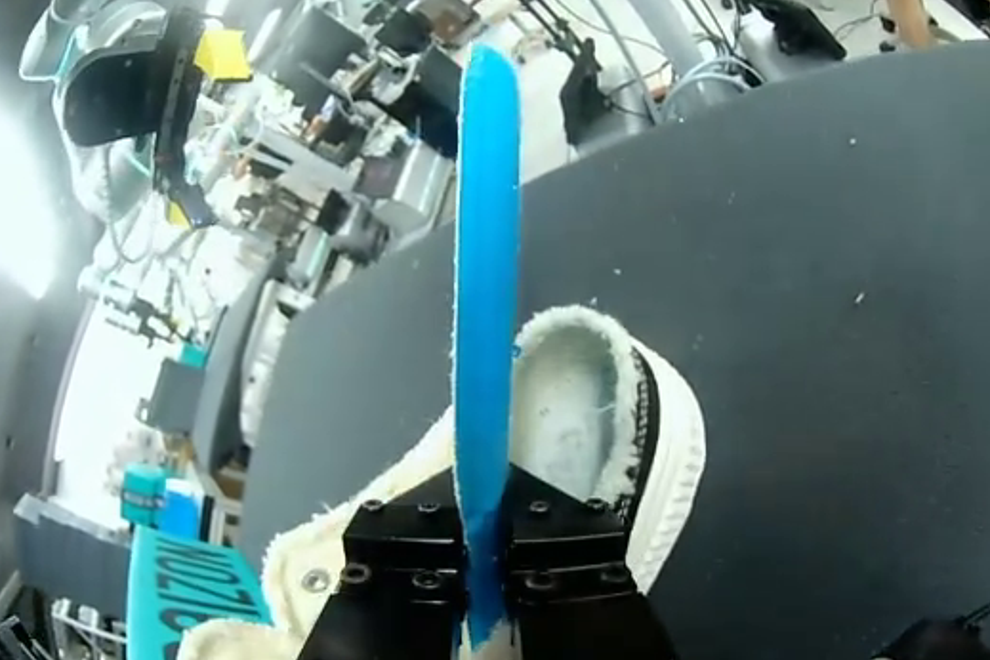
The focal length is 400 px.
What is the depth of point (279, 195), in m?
3.324
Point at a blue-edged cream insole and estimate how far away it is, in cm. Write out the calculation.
Position in the image: (481, 294)
Opposite edges: (455, 343), (512, 344)
Apparent span = √((512 - 455)² + (344 - 343)²) = 57 px
Real span ≈ 1.0 cm
Distance from the camera = focal length · real span / apparent span = 400 · 1.0 / 57 = 7.0 cm
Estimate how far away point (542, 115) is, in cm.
175.8
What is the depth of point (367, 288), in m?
0.393
